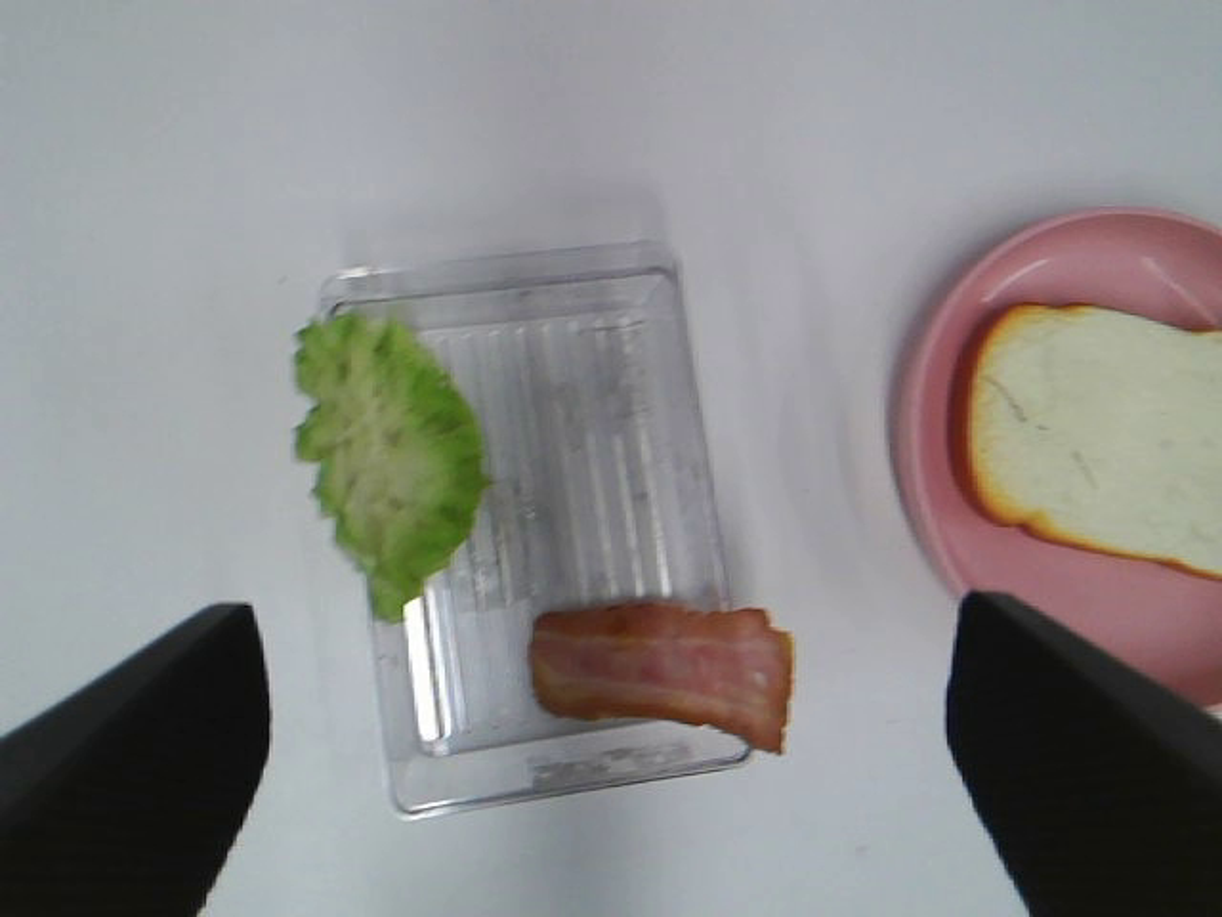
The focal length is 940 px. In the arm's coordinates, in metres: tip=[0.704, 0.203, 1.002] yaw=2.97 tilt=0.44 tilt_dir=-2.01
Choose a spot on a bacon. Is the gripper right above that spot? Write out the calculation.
Bacon: pixel (659, 660)
Spot straight below the gripper: (513, 532)
Offset right in the image ≈ 0.060 m
Offset up in the image ≈ -0.051 m
Image right, in the arm's axes = (cos(yaw), sin(yaw)) = (cos(2.97), sin(2.97)) = (-0.985, 0.171)
Image up, in the arm's axes = (-sin(yaw), cos(yaw)) = (-0.171, -0.985)
Move = offset right × image right + offset up × image up = 0.060 × (-0.985, 0.171) + (-0.051) × (-0.171, -0.985) = (-0.050, 0.060) m
Target = tip + move = (0.704, 0.203) + (-0.050, 0.060) = (0.654, 0.263) m
Length of the move = √((-0.050)² + 0.060²) = 0.078 m
Lined up (within 0.02 m)? 0.078 ≥ 0.02, so no
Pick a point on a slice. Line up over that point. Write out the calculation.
Slice: pixel (1093, 444)
Spot straight below the gripper: (513, 532)
Offset right in the image ≈ 0.237 m
Offset up in the image ≈ 0.040 m
Image right, in the arm's axes = (cos(yaw), sin(yaw)) = (cos(2.97), sin(2.97)) = (-0.985, 0.171)
Image up, in the arm's axes = (-sin(yaw), cos(yaw)) = (-0.171, -0.985)
Move = offset right × image right + offset up × image up = 0.237 × (-0.985, 0.171) + 0.040 × (-0.171, -0.985) = (-0.240, 0.001) m
Target = tip + move = (0.704, 0.203) + (-0.240, 0.001) = (0.464, 0.204) m
Length of the move = √((-0.240)² + 0.001²) = 0.240 m
Lined up to begin with (within 0.02 m)? 0.240 ≥ 0.02, so no
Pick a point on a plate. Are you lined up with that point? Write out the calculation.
Plate: pixel (1148, 262)
Spot straight below the gripper: (513, 532)
Offset right in the image ≈ 0.275 m
Offset up in the image ≈ 0.121 m
Image right, in the arm's axes = (cos(yaw), sin(yaw)) = (cos(2.97), sin(2.97)) = (-0.985, 0.171)
Image up, in the arm's axes = (-sin(yaw), cos(yaw)) = (-0.171, -0.985)
Move = offset right × image right + offset up × image up = 0.275 × (-0.985, 0.171) + 0.121 × (-0.171, -0.985) = (-0.292, -0.072) m
Target = tip + move = (0.704, 0.203) + (-0.292, -0.072) = (0.412, 0.131) m
Length of the move = √((-0.292)² + (-0.072)²) = 0.301 m
Lined up (within 0.02 m)? 0.301 ≥ 0.02, so no
